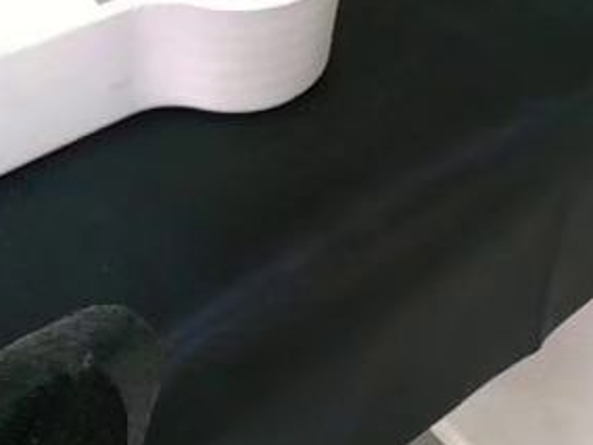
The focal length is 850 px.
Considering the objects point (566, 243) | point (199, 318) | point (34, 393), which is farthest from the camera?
point (566, 243)

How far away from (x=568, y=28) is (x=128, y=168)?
15.5 cm

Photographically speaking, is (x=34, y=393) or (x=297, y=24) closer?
(x=34, y=393)

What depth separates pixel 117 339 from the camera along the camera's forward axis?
9.2 centimetres

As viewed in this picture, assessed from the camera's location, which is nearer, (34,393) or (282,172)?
(34,393)

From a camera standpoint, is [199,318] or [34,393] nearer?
[34,393]

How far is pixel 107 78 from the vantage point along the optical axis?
225 millimetres

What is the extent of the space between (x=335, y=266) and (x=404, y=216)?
0.085ft

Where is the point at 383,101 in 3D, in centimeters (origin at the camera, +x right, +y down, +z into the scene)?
(2.7, -3.6, 25.5)

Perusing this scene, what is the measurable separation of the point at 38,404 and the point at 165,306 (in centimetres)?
13.2

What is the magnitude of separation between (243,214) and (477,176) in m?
0.069

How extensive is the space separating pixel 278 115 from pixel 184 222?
0.047 meters

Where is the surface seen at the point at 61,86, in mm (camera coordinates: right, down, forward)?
(-57, -33, 217)

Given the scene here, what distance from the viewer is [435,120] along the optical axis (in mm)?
251

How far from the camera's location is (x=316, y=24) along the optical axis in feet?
0.765

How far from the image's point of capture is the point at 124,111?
238mm

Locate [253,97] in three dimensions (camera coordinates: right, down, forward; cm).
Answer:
(-1.1, -3.5, 24.3)

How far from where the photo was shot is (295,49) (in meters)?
0.235

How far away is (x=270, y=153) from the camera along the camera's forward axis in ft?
0.784

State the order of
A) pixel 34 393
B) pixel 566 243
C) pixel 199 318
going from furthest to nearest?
pixel 566 243 → pixel 199 318 → pixel 34 393

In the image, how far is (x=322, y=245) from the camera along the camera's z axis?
22.0 centimetres

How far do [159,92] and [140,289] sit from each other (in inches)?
2.33

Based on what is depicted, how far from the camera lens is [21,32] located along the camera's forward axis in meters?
0.200
